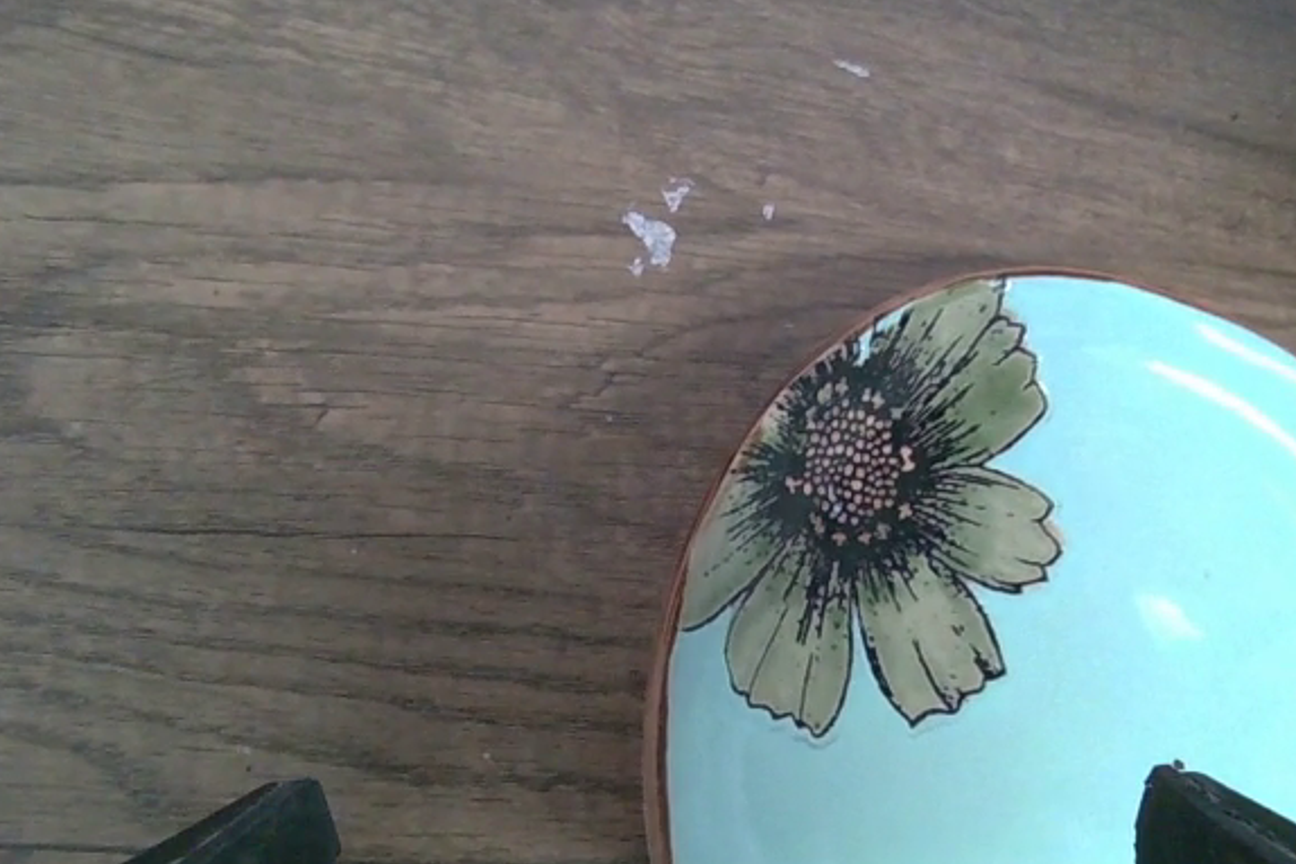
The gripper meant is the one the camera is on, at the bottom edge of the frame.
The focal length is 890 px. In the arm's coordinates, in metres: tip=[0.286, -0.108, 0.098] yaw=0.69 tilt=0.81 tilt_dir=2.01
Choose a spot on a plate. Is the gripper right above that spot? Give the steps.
Plate: at (1053, 540)
Going straight down, the gripper lands at: (658, 830)
Offset right in the picture ≈ 0.087 m
Offset up in the picture ≈ 0.058 m
Picture right, in the arm's axes = (cos(yaw), sin(yaw)) = (cos(0.69), sin(0.69)) = (0.771, 0.637)
Picture up, in the arm's axes = (-sin(yaw), cos(yaw)) = (-0.637, 0.771)
Move = offset right × picture right + offset up × picture up = 0.087 × (0.771, 0.637) + 0.058 × (-0.637, 0.771) = (0.030, 0.100) m
Target = tip + move = (0.286, -0.108) + (0.030, 0.100) = (0.316, -0.008) m
Length of the move = √(0.030² + 0.100²) = 0.104 m
Lined up (within 0.02 m)? 0.104 ≥ 0.02, so no
